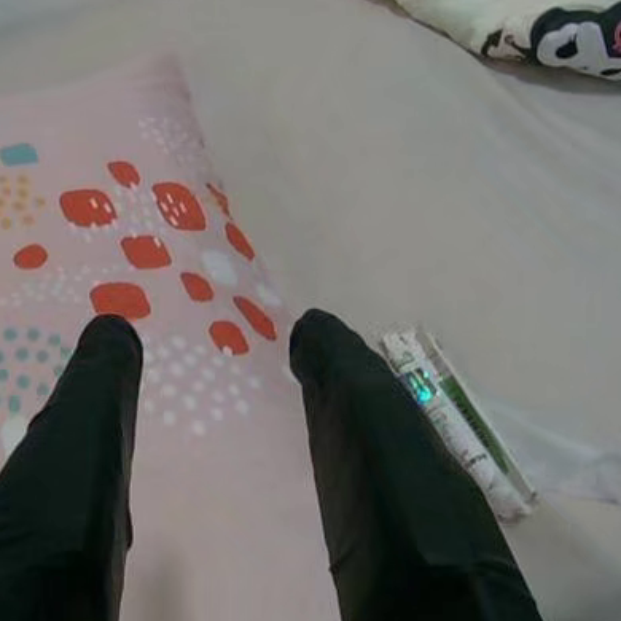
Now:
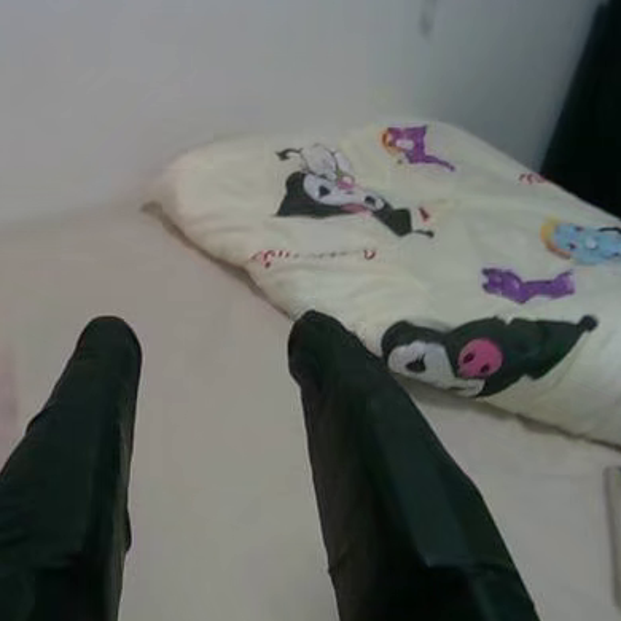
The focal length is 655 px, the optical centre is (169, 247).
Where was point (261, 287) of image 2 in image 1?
[404, 5]
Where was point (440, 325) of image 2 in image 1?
[596, 7]
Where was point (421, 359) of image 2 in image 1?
[572, 40]
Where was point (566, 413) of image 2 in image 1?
out of view
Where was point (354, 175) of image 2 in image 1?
out of view
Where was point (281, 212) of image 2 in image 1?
out of view
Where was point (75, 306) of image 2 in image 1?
[224, 39]
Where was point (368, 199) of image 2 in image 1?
out of view
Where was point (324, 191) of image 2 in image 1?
out of view
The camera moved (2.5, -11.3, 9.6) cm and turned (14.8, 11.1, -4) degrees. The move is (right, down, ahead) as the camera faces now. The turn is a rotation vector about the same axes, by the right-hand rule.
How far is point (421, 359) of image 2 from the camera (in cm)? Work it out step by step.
In image 1: (572, 40)
Lens distortion: small
Corrected for the turn = (572, 40) rotated by (-14.8, -11.1, 4) degrees = (408, 247)
Disparity in y = 247 - 359 = -112 px
Pixels from centre = 247 - 247 = 0 px
Depth = (focal length * move down - pixels from centre * move ahead) / disparity = (655 * (-11.3) - 0 * 9.6) / (-112) = (-7401.5 - 0) / (-112) = -7401.5 / (-112) = 66.1 cm
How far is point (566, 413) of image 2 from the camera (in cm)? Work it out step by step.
In image 1: out of view, so can't triangulate
Depth: about 64.2 cm
